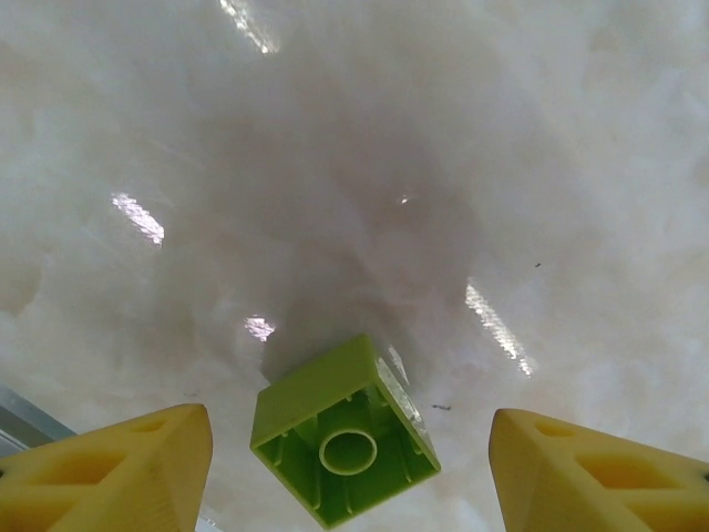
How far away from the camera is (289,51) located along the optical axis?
88mm

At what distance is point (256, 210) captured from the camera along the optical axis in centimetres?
9.9

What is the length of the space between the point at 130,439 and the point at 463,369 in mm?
82

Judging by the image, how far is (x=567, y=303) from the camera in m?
0.115

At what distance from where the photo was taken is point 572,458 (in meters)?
0.069

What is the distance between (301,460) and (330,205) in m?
0.062

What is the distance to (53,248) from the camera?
0.098 m

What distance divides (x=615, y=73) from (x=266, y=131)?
0.078 metres

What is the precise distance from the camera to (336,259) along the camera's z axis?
105mm

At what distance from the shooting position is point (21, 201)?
0.094m

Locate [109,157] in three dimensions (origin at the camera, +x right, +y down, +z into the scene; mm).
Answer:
(-51, -24, 92)

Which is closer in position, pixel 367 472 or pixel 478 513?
pixel 367 472

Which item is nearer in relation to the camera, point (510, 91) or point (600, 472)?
point (600, 472)

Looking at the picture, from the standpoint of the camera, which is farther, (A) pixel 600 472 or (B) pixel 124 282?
(B) pixel 124 282

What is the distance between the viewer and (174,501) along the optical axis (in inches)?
3.02

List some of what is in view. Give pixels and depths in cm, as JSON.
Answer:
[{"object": "lime green lego", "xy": [343, 442], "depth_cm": 10.4}, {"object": "worktop", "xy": [367, 166], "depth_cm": 9.8}]

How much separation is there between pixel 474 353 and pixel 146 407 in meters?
0.088

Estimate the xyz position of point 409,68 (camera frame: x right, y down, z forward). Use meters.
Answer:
(0.013, -0.042, 0.091)
